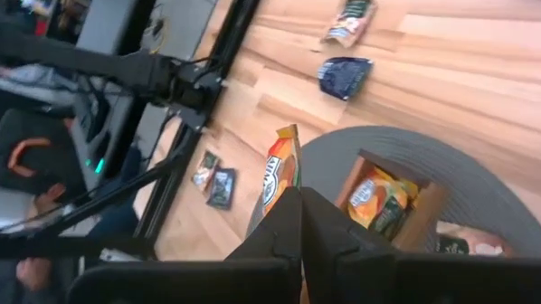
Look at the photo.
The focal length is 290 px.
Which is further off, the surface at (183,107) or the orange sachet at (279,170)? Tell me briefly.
I think the surface at (183,107).
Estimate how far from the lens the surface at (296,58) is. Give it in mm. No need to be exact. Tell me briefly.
It's about 482 mm away.
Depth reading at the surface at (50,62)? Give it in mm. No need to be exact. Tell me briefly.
It's 492 mm away.
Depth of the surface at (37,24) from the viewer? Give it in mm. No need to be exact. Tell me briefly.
The depth is 3010 mm.
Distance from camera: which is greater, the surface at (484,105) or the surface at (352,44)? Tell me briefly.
The surface at (352,44), it's more distant.
